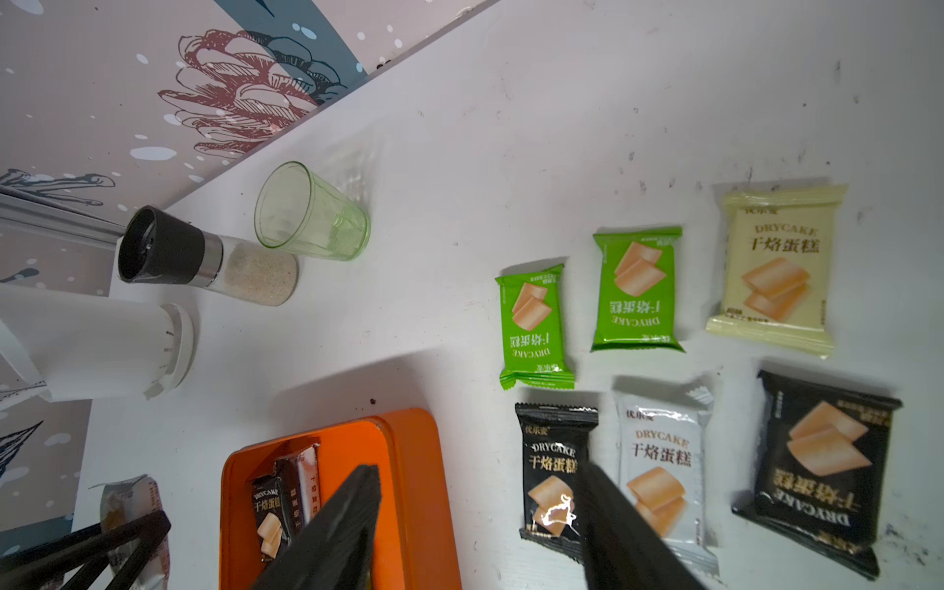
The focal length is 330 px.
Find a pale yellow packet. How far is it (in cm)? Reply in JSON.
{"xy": [778, 224], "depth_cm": 18.7}
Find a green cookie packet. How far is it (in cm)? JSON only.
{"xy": [532, 335], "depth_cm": 23.6}
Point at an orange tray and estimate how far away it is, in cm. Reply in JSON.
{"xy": [391, 441], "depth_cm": 22.2}
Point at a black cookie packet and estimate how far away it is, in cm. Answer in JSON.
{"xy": [824, 445], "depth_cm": 16.4}
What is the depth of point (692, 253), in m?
0.215
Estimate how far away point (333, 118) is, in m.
0.397
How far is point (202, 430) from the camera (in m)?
0.397
